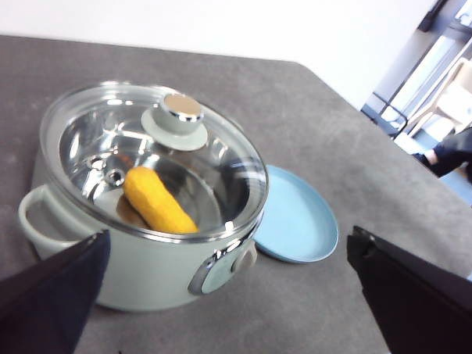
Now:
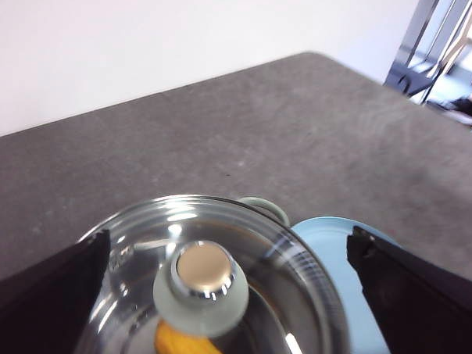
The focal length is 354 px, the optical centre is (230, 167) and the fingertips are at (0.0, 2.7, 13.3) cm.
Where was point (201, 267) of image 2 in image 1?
[181, 105]
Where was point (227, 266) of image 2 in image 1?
[198, 112]
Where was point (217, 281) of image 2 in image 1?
[189, 114]
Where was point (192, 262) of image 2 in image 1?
[175, 102]
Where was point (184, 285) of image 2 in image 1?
[167, 110]
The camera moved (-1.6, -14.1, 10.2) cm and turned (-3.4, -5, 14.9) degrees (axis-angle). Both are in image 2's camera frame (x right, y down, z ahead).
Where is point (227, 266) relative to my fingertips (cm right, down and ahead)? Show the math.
Same point in image 1: (198, 112)
Lens distortion: small
With the camera's turn undone = (198, 112) rotated by (3.4, 5, -14.9) degrees = (213, 97)
Parallax in y = 97 - 266 = -169 px
Pixels from centre = 97 - 167 = -70 px
Depth = (focal length * move down - pixels from centre * move ahead) / parallax = (354 * (-14.1) - (-70) * 10.2) / (-169) = (-4991.4 - (-714)) / (-169) = -4277.4 / (-169) = 25.3 cm
Right of the camera = (x - centre x) * depth / focal length = (227 - 230) * 25.3 / 354 = -0.2 cm
Down from the camera = (y - centre y) * depth / focal length = (266 - 167) * 25.3 / 354 = 7.1 cm
Offset = (right, down, depth) - fingertips = (-0.2, 7.1, 25.3) - (0.0, 2.7, 13.3) = (-0.2, 4.4, 12.0) cm
Between the fingers? no
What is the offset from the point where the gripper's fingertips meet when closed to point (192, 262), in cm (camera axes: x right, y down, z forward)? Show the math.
Same point in image 1: (175, 102)
Lens distortion: small
With the camera's turn undone = (175, 102) rotated by (3.4, 5, -14.9) degrees = (188, 94)
Parallax in y = 94 - 262 = -168 px
Pixels from centre = 94 - 167 = -73 px
Depth = (focal length * move down - pixels from centre * move ahead) / parallax = (354 * (-14.1) - (-73) * 10.2) / (-168) = (-4991.4 - (-744.6)) / (-168) = -4246.8 / (-168) = 25.3 cm
Right of the camera = (x - centre x) * depth / focal length = (192 - 230) * 25.3 / 354 = -2.7 cm
Down from the camera = (y - centre y) * depth / focal length = (262 - 167) * 25.3 / 354 = 6.8 cm
Offset = (right, down, depth) - fingertips = (-2.7, 6.8, 25.3) - (0.0, 2.7, 13.3) = (-2.7, 4.1, 12.0) cm
Between the fingers? no
